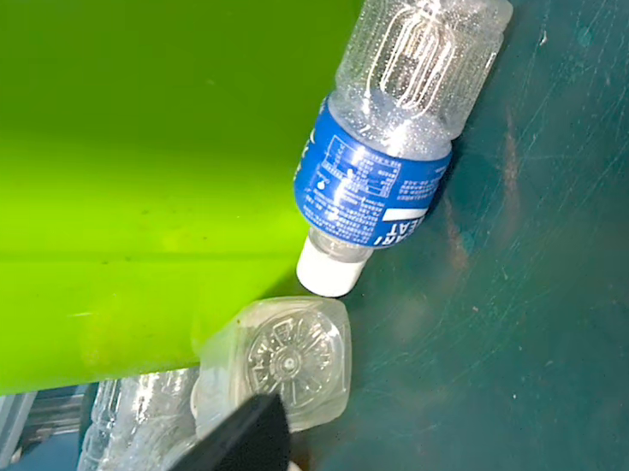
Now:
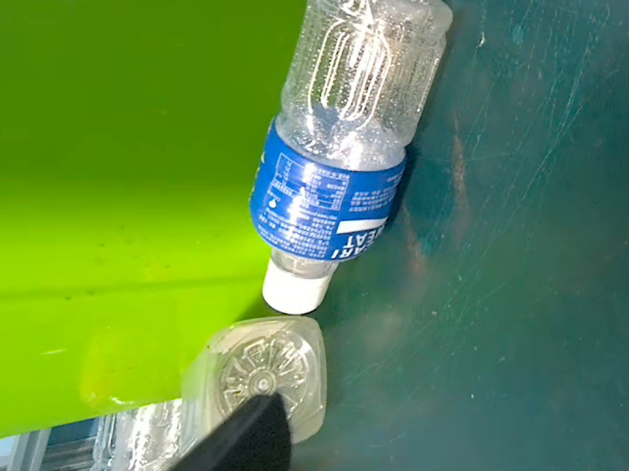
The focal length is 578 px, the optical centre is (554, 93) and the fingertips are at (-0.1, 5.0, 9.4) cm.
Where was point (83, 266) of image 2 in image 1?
[117, 232]
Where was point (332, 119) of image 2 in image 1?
[388, 106]
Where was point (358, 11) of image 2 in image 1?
[426, 0]
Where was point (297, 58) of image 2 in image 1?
[354, 40]
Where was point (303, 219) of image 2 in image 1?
[350, 203]
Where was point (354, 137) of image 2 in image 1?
[409, 125]
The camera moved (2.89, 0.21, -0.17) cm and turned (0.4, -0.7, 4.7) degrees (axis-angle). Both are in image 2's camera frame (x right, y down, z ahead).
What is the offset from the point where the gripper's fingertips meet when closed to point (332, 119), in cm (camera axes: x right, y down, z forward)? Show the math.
Match in image 1: (388, 106)
Lens distortion: small
Corrected for the turn = (388, 106) rotated by (-0.4, 0.7, -4.7) degrees = (397, 123)
Parallax in x = 397 - 332 = 65 px
Pixels from centre = 397 - 554 = -157 px
Depth = (focal length * move right - pixels from centre * move ahead) / parallax = (578 * 2.89 - (-157) * (-0.17)) / 65 = (1670.42 - 26.69) / 65 = 1643.73 / 65 = 25.3 cm
Right of the camera = (x - centre x) * depth / focal length = (332 - 554) * 25.3 / 578 = -9.7 cm
Down from the camera = (y - centre y) * depth / focal length = (119 - 93) * 25.3 / 578 = 1.1 cm
From the fingertips = (right, down, depth) - fingertips = (-9.7, 1.1, 25.3) - (-0.1, 5.0, 9.4) = (-9.6, -3.9, 15.9) cm
Would the fingertips close on that exact spot? no
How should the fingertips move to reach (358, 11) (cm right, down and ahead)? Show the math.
Match in image 1: (426, 0)
Lens distortion: small
Corrected for the turn = (426, 0) rotated by (-0.4, 0.7, -4.7) degrees = (427, 15)
Parallax in x = 427 - 358 = 69 px
Pixels from centre = 427 - 554 = -127 px
Depth = (focal length * move right - pixels from centre * move ahead) / parallax = (578 * 2.89 - (-127) * (-0.17)) / 69 = (1670.42 - 21.59) / 69 = 1648.83 / 69 = 23.9 cm
Right of the camera: about -8.1 cm
Down from the camera: about -3.2 cm
From the fingertips = (right, down, depth) - fingertips = (-8.1, -3.2, 23.9) - (-0.1, 5.0, 9.4) = (-8.0, -8.2, 14.5) cm
Would the fingertips close on that exact spot? no
